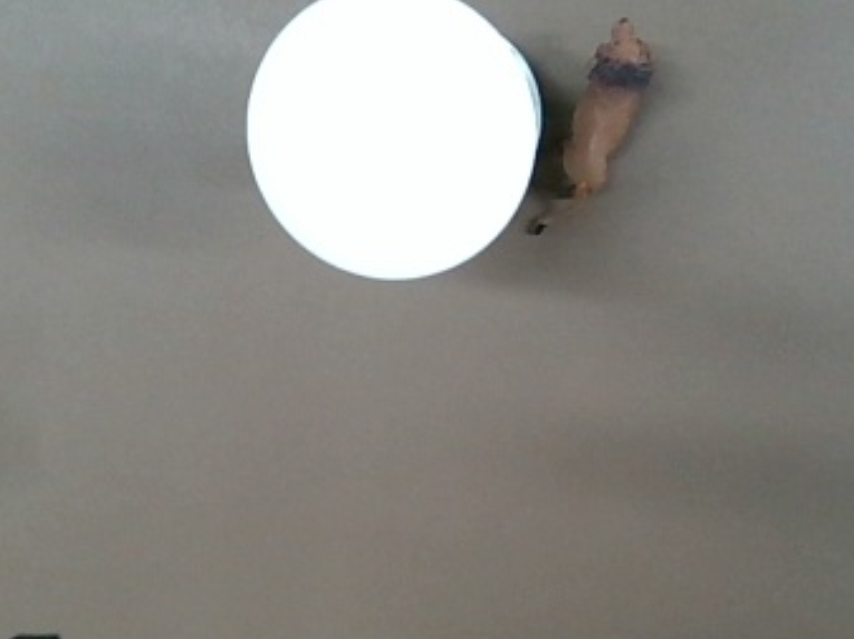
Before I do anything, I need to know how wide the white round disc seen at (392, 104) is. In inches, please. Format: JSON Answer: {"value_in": 4.5}
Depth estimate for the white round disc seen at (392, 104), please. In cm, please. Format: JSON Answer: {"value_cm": 38.2}
